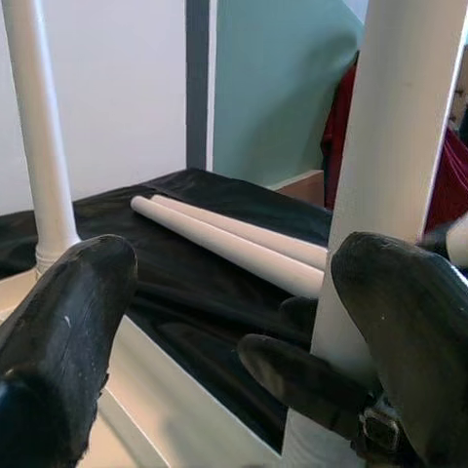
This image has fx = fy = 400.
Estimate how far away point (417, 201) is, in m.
0.130
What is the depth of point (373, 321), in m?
0.082
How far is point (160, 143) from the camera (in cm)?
81.7
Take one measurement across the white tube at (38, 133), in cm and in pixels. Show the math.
Physical size ≈ 3.0 cm
Edges: (23, 136), (61, 131)
Apparent size = √((61 - 23)² + (136 - 131)²) = 38 px
